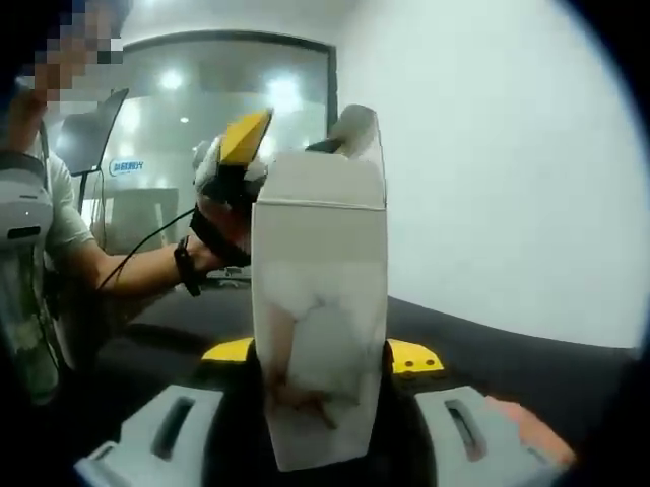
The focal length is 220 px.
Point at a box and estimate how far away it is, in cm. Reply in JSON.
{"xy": [319, 212], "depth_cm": 9.1}
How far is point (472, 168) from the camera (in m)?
0.383
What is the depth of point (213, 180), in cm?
15.4
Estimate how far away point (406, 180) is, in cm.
59.7
